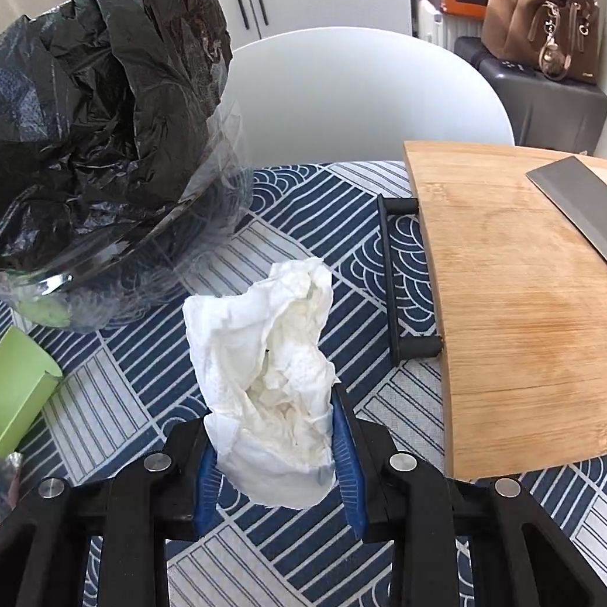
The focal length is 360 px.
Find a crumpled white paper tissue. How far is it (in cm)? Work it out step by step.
Position in the image: (269, 390)
Endpoints: (201, 390), (334, 381)
Span in the image = √((334 − 201)² + (390 − 381)²) = 133 px
Real span ≈ 3.9 cm
Depth = focal length × real span ÷ span in the image = 360 × 3.9 ÷ 133 = 10.6 cm
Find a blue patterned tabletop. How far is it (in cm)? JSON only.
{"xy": [287, 589], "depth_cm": 13.9}
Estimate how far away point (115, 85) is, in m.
0.093
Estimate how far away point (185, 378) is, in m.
0.213
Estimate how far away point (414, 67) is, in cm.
29.9
